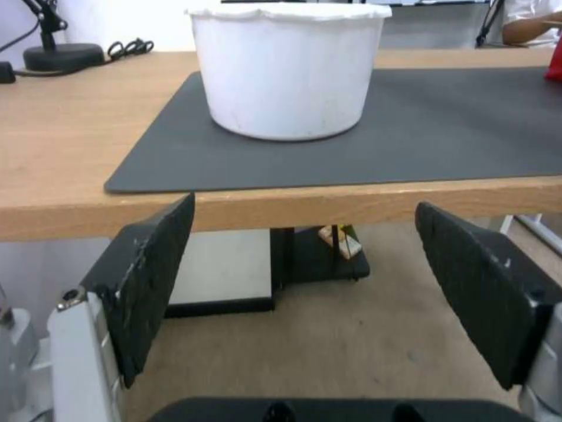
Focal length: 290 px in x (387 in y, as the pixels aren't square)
Q: Ranking pixel (339,359) and the bowl at pixel (288,68) by distance from the camera, which comes out farther? Use a full sentence.
A: As for pixel (339,359) and the bowl at pixel (288,68), the farther away is pixel (339,359).
Q: What depth does the camera see pixel (513,41) at? Use a full sentence.
A: Seen from the camera, pixel (513,41) lies at a depth of 172.6 cm.
Q: Depth check: is pixel (169,137) in front of pixel (499,312) from the camera's point of view? True or false?
A: false
Q: How far off is pixel (434,344) from whoever took this picture? Use a full sentence.
A: Along the camera's viewing axis, pixel (434,344) is 108.0 cm out.
Q: Work out how far pixel (123,147) is from the camera's viewpoint. Use a full sentence.
A: From the look of it, pixel (123,147) is 32.0 cm from the camera.
Q: Please give distance of pixel (300,331) from the bowl at pixel (288,68). Use a full sentence.
A: Pixel (300,331) and the bowl at pixel (288,68) are 96.4 cm apart.
